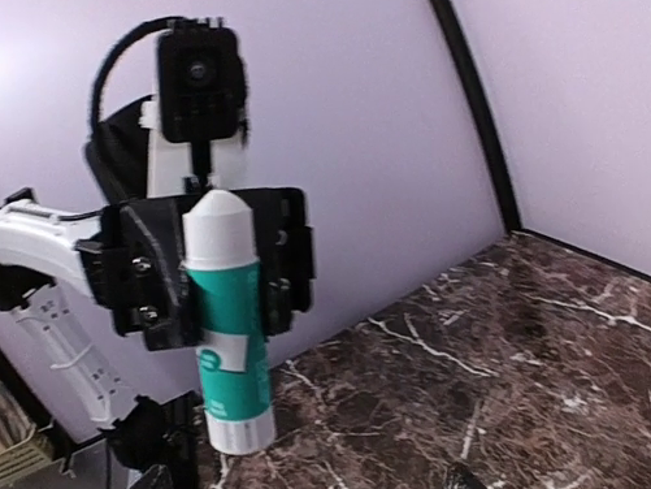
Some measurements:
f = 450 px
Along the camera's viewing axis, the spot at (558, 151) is 0.668 meters out.
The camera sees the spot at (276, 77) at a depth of 0.683 meters.
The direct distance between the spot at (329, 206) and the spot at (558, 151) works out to 0.405 meters.
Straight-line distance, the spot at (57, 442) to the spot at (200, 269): 0.834 meters.
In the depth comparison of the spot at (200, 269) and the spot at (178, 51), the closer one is the spot at (200, 269).
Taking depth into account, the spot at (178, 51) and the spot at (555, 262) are 0.697 meters apart.
